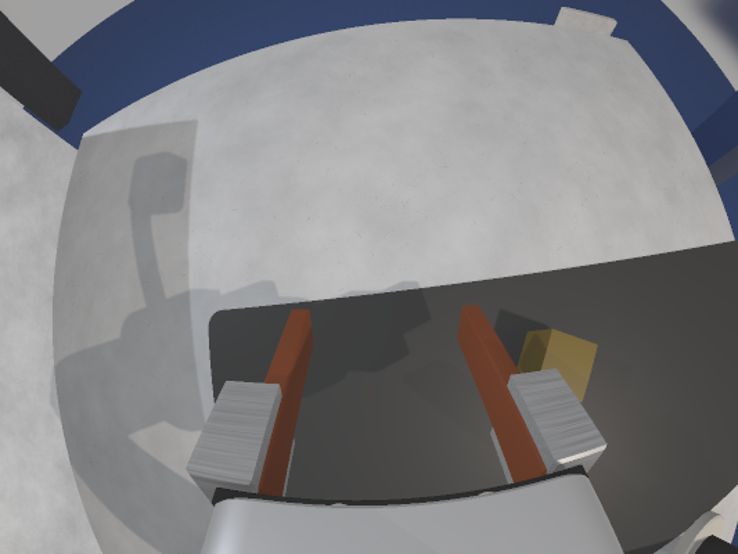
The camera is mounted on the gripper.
What's the depth to pixel (514, 211)?
Answer: About 21.0 cm.
What's the z-distance of the cube at (560, 356) from the camera?
Answer: About 15.3 cm.
depth from camera for pixel (68, 153)
Answer: About 28.8 cm.
The cube at (560, 356) is how far from pixel (378, 139)?
Answer: About 19.8 cm.
